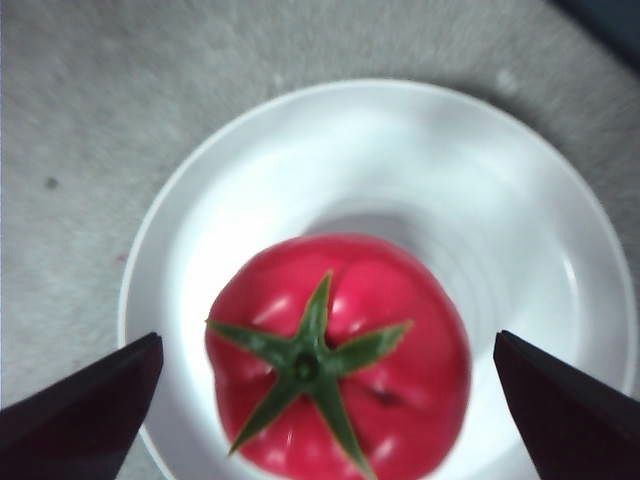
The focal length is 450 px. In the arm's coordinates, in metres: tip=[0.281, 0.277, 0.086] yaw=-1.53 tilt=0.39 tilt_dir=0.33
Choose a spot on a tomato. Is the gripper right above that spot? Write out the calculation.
Tomato: at (403, 392)
Spot straight below the gripper: (331, 347)
Offset right in the image ≈ 0.019 m
Offset up in the image ≈ -0.008 m
Image right, in the arm's axes = (cos(yaw), sin(yaw)) = (cos(-1.53), sin(-1.53)) = (0.041, -0.999)
Image up, in the arm's axes = (-sin(yaw), cos(yaw)) = (0.999, 0.041)
Move = offset right × image right + offset up × image up = 0.019 × (0.041, -0.999) + (-0.008) × (0.999, 0.041) = (-0.007, -0.019) m
Goal = tip + move = (0.281, 0.277) + (-0.007, -0.019) = (0.274, 0.258) m
Distance to move = √((-0.007)² + (-0.019)²) = 0.02025 m
Lined up (within 0.02 m)? 0.02025 ≥ 0.02, so no
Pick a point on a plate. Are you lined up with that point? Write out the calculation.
Plate: at (416, 165)
Spot straight below the gripper: (331, 347)
Offset right in the image ≈ 0.026 m
Offset up in the image ≈ 0.059 m
Image right, in the arm's axes = (cos(yaw), sin(yaw)) = (cos(-1.53), sin(-1.53)) = (0.041, -0.999)
Image up, in the arm's axes = (-sin(yaw), cos(yaw)) = (0.999, 0.041)
Move = offset right × image right + offset up × image up = 0.026 × (0.041, -0.999) + 0.059 × (0.999, 0.041) = (0.060, -0.024) m
Goal = tip + move = (0.281, 0.277) + (0.060, -0.024) = (0.341, 0.253) m
Distance to move = √(0.060² + (-0.024)²) = 0.065 m
Lined up (within 0.02 m)? 0.065 ≥ 0.02, so no
